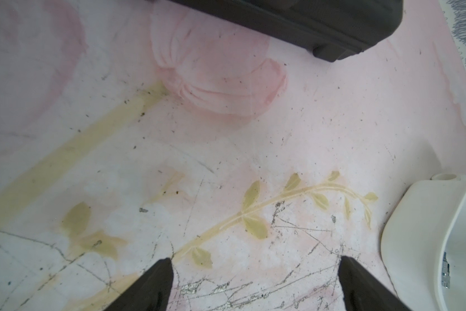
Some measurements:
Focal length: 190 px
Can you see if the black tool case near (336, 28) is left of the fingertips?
nope
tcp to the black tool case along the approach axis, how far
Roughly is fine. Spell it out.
one hundred eight millimetres
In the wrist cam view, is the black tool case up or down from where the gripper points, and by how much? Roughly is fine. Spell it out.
up one hundred nine millimetres
